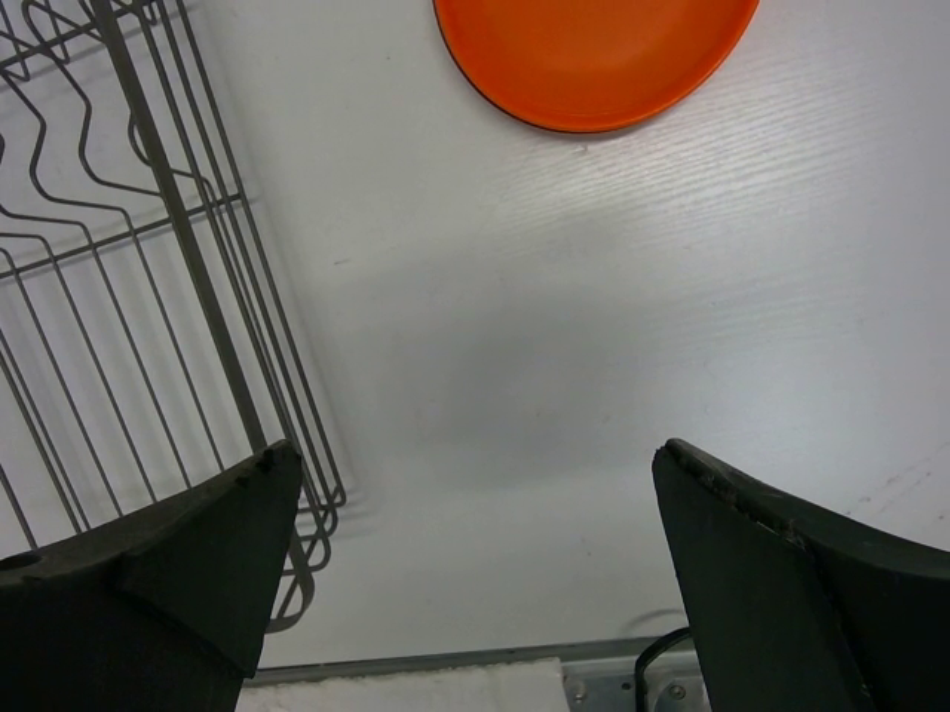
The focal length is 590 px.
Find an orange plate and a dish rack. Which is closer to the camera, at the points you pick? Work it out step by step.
Orange plate: at (569, 66), depth ≈ 28.0 cm
Dish rack: at (153, 364), depth ≈ 37.7 cm
Depths: 28.0 < 37.7
Closer to the camera: orange plate
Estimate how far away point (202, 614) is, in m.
0.096
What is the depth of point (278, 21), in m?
0.312
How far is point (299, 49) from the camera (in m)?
0.313
